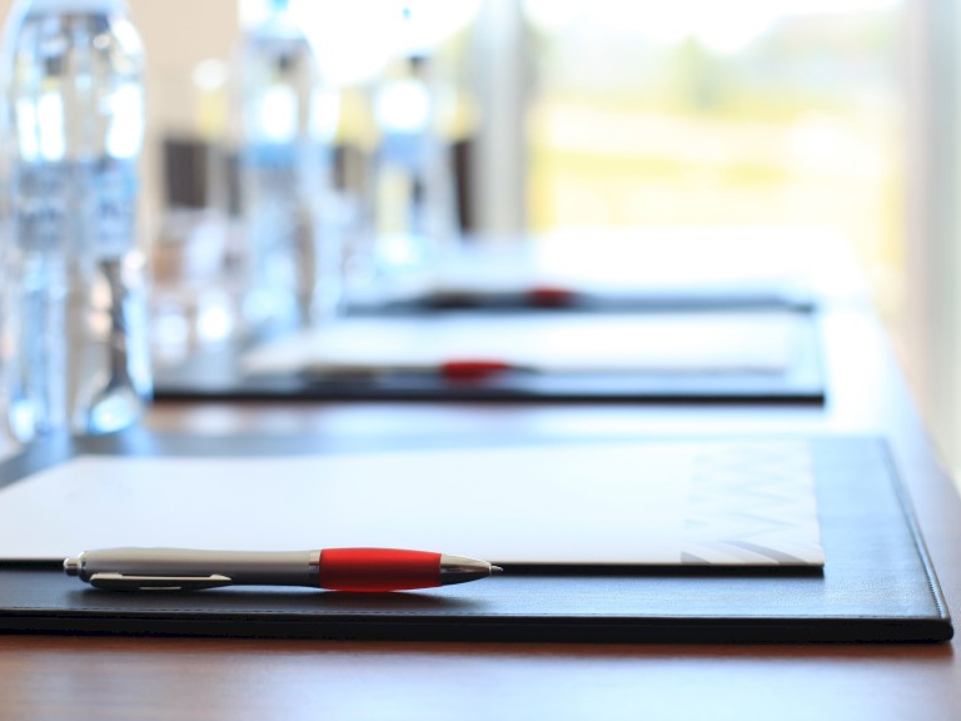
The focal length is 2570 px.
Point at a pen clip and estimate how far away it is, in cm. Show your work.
Position in the image: (158, 582)
Edges: (88, 582), (230, 582)
Size in the image = 230 - 88 = 142 px
Real size ~ 4.4 cm
Distance from the camera = focal length * real size / size in the image = 2570 * 4.4 / 142 = 79.6 cm
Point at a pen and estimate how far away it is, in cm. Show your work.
Position in the image: (273, 570)
Edges: (65, 567), (501, 570)
Size in the image = sqrt((501 - 65)**2 + (570 - 567)**2) = 436 px
Real size ~ 13.3 cm
Distance from the camera = focal length * real size / size in the image = 2570 * 13.3 / 436 = 78.4 cm
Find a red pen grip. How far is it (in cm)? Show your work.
Position in the image: (378, 570)
Edges: (319, 568), (439, 570)
Size in the image = sqrt((439 - 319)**2 + (570 - 568)**2) = 120 px
Real size ~ 3.6 cm
Distance from the camera = focal length * real size / size in the image = 2570 * 3.6 / 120 = 77.1 cm
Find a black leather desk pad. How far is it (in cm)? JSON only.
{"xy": [499, 603], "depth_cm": 76.8}
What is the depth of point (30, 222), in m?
1.104
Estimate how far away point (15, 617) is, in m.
0.767
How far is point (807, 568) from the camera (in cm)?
79.6
